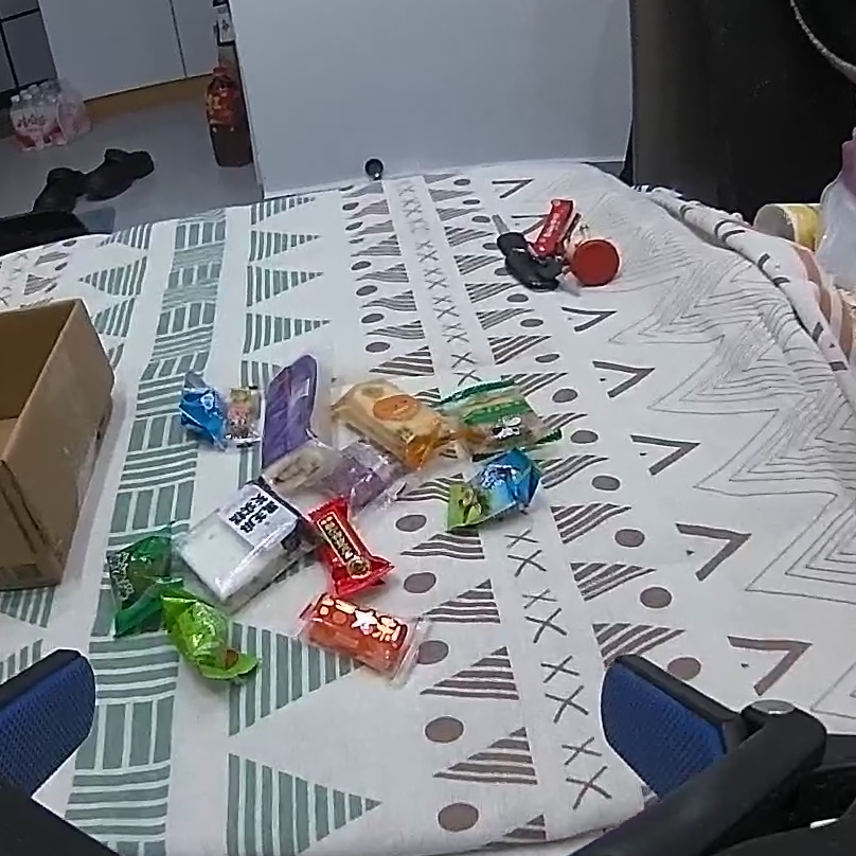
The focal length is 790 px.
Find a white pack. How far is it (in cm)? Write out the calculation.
Location: (241, 541)
Opposite edges: (197, 583), (292, 506)
Size in pixels = sqrt((292 - 197)^2 + (583 - 506)^2) = 122 px
Actual size ≈ 7.1 cm
Depth = focal length * actual size / size in pixels = 790 * 7.1 / 122 = 46.0 cm
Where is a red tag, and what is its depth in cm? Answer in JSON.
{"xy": [558, 224], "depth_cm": 71.1}
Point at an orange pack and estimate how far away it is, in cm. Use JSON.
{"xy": [359, 632], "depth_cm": 40.6}
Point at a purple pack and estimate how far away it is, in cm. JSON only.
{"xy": [290, 404], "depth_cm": 53.7}
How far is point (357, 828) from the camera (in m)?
0.340
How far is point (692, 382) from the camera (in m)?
0.534
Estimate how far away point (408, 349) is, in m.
0.620
